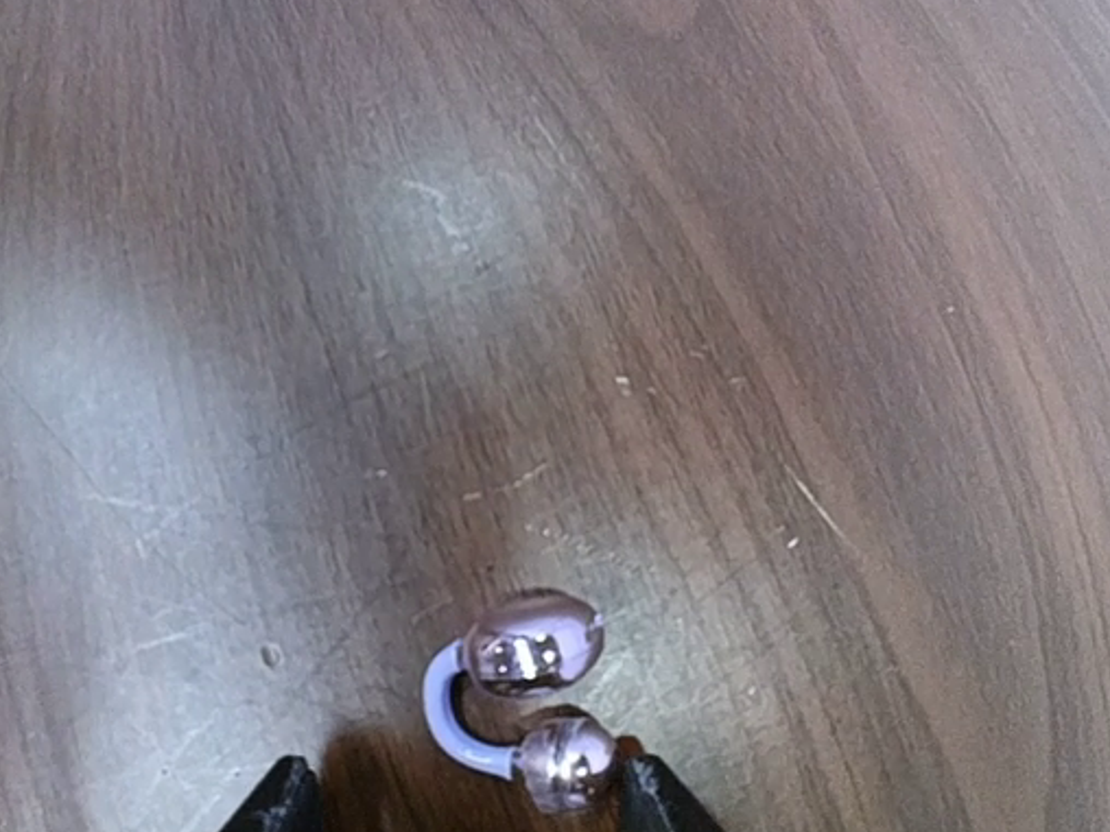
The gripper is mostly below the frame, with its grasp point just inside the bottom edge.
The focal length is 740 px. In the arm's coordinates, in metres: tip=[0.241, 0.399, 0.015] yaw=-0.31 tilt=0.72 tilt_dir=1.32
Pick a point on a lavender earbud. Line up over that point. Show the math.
Lavender earbud: at (536, 645)
Where the gripper would land: (470, 792)
Offset right in the image ≈ 0.010 m
Offset up in the image ≈ 0.022 m
Image right, in the arm's axes = (cos(yaw), sin(yaw)) = (cos(-0.31), sin(-0.31)) = (0.952, -0.305)
Image up, in the arm's axes = (-sin(yaw), cos(yaw)) = (0.305, 0.952)
Move = offset right × image right + offset up × image up = 0.010 × (0.952, -0.305) + 0.022 × (0.305, 0.952) = (0.016, 0.018) m
Goal = tip + move = (0.241, 0.399) + (0.016, 0.018) = (0.257, 0.417) m
Length of the move = √(0.016² + 0.018²) = 0.024 m
Lined up before the move (within 0.02 m)? 0.024 ≥ 0.02, so no
